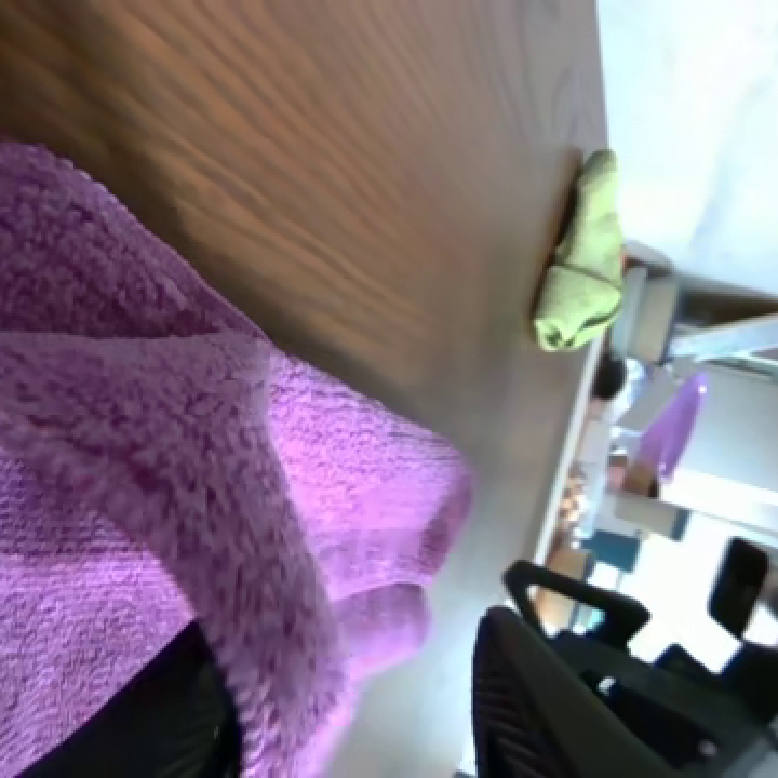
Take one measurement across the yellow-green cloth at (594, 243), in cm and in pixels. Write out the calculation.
Actual size ~ 16.8 cm
Endpoints: (565, 348), (617, 165)
Size in pixels = sqrt((617 - 565)**2 + (348 - 165)**2) = 190 px
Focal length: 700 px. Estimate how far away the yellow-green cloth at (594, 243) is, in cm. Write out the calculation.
Distance from the camera = focal length * actual size / size in pixels = 700 * 16.8 / 190 = 61.9 cm
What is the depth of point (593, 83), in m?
0.577
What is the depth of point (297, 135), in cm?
18.5
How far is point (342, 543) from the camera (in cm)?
23.8
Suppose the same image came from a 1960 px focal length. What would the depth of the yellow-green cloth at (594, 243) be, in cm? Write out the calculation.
Distance from the camera = focal length * actual size / size in pixels = 1960 * 16.8 / 190 = 173.3 cm
